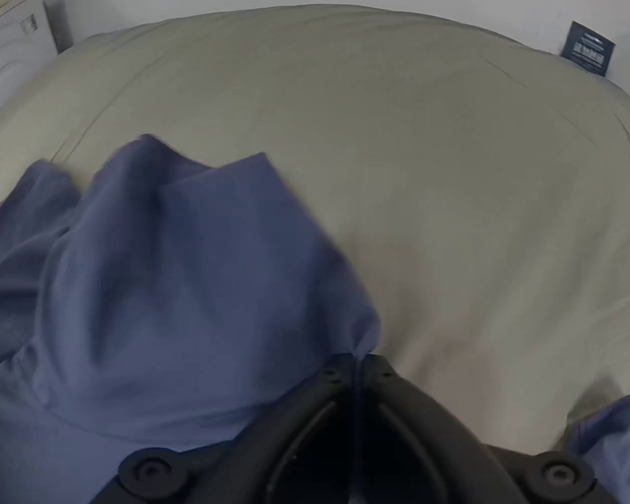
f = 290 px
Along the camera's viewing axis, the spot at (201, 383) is 4.2 inches out.
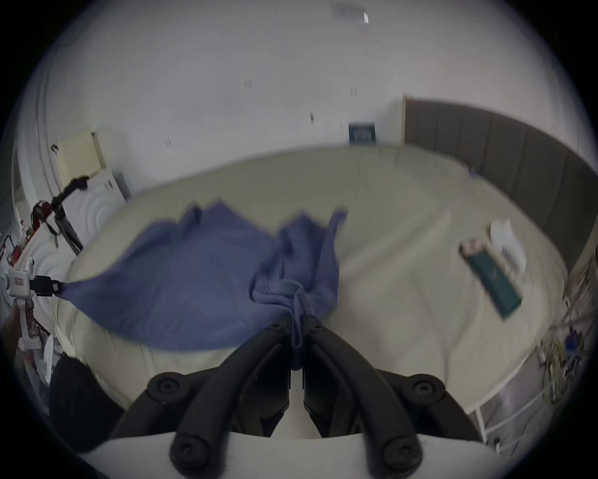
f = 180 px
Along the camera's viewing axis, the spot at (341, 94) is 31.2 inches out.
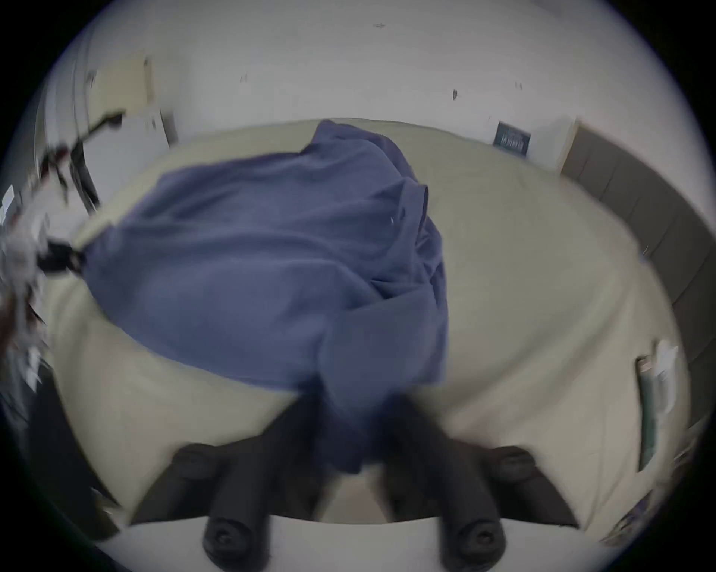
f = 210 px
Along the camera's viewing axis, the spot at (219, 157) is 14.1 inches out.
